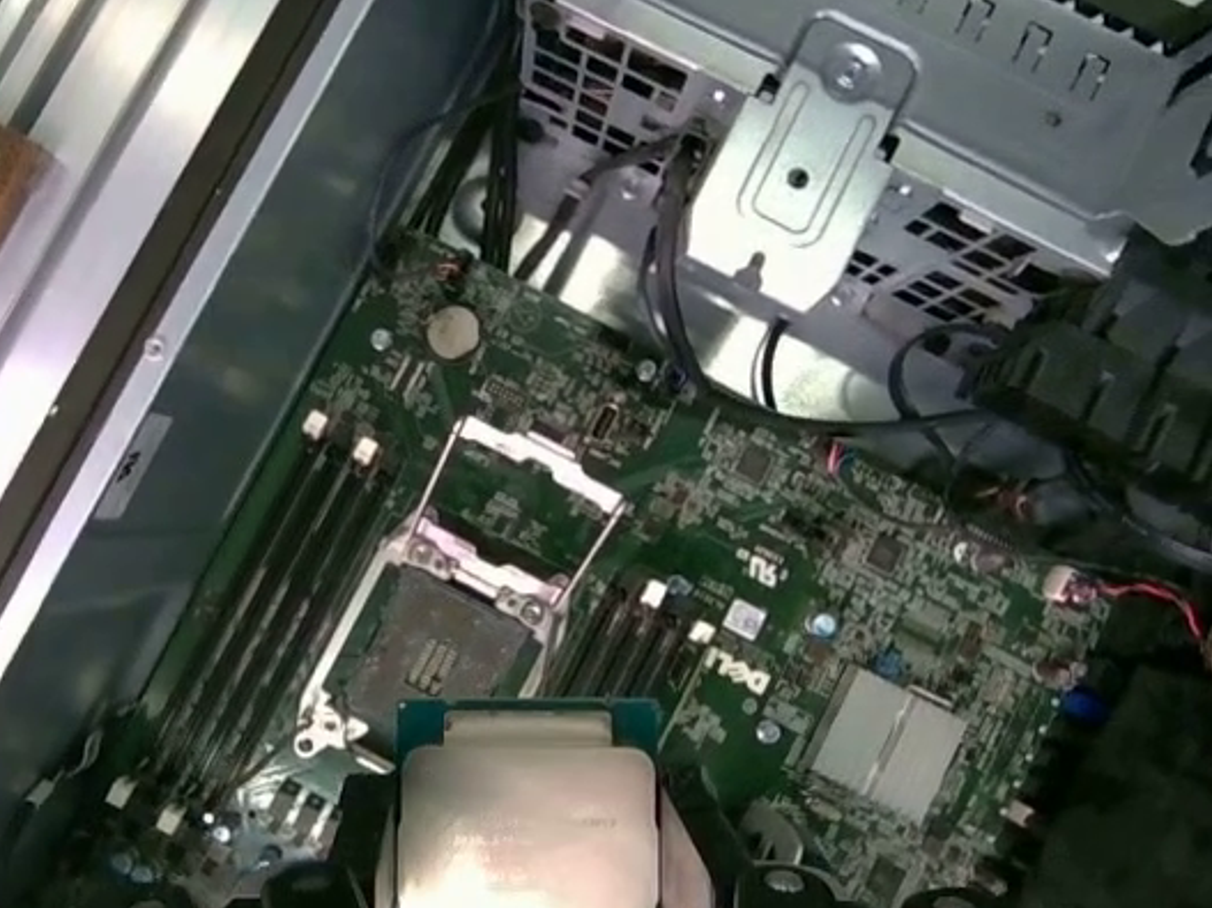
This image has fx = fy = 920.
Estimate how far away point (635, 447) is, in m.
0.34
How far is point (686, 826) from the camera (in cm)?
13.1
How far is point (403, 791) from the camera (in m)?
0.15
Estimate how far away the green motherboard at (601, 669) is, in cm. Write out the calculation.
True span ~ 29.8 cm
Edges: (250, 494), (978, 858)
Apparent span = sqrt((978 - 250)**2 + (858 - 494)**2) = 814 px
Distance from the camera = focal length * true span / apparent span = 920 * 29.8 / 814 = 33.7 cm
